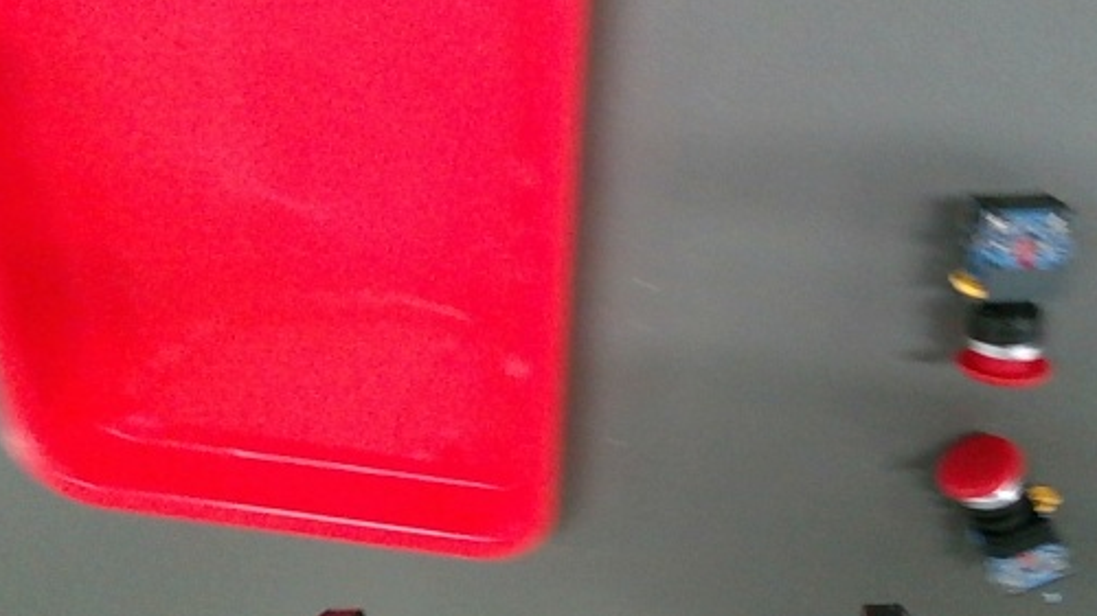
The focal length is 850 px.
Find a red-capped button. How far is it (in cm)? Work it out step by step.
Location: (979, 463)
Edges: (937, 485), (1016, 446)
Apparent span = sqrt((1016 - 937)^2 + (485 - 446)^2) = 88 px
Real span: about 4.1 cm
Distance from the camera = focal length * real span / apparent span = 850 * 4.1 / 88 = 39.6 cm
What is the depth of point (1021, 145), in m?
0.349
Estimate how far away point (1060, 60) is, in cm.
33.4
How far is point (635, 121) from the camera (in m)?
0.354
